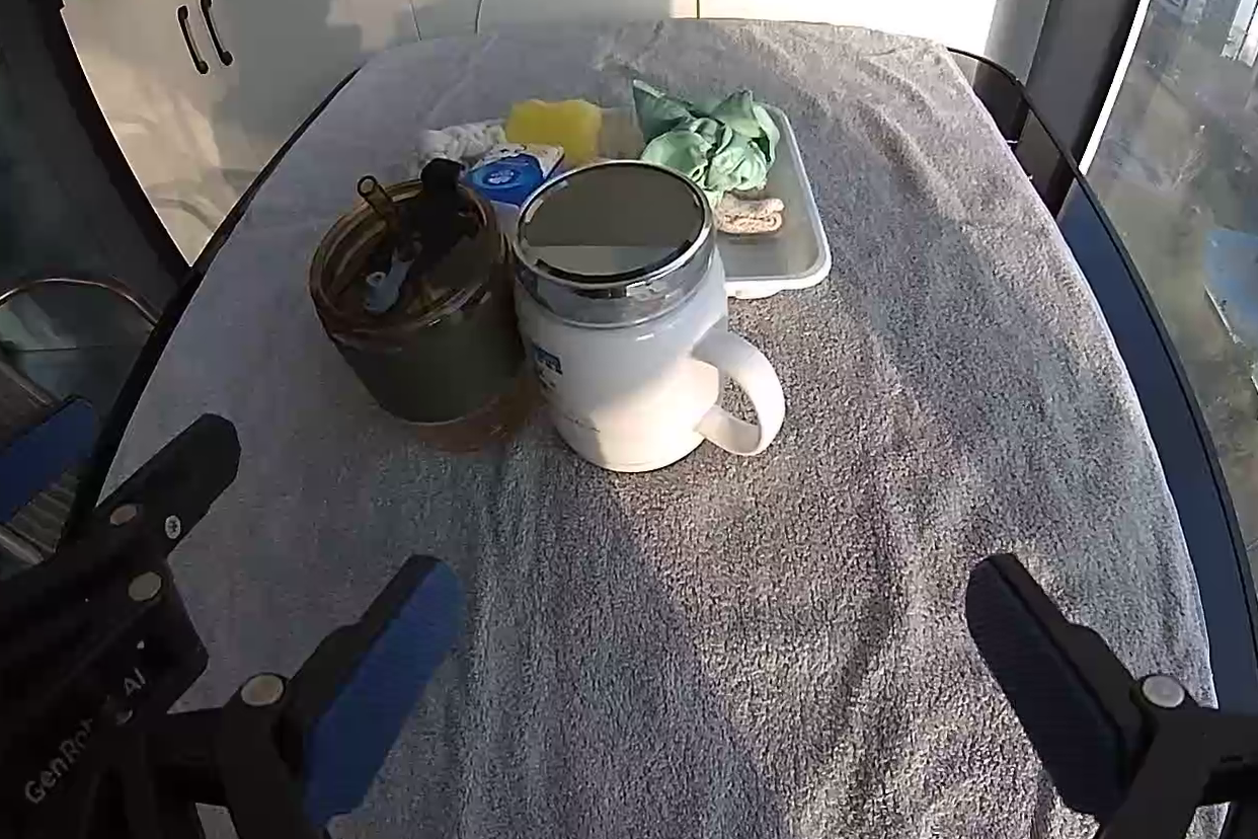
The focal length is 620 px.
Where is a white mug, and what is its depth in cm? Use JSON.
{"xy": [632, 344], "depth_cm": 22.0}
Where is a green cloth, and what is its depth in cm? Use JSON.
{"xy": [721, 147], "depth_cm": 32.7}
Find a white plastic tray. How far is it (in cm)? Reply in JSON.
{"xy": [795, 257], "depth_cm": 35.2}
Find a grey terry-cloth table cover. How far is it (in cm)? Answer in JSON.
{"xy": [716, 742], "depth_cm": 21.8}
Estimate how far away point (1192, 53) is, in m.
0.573
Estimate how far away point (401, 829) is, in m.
0.186
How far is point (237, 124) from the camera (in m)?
0.753
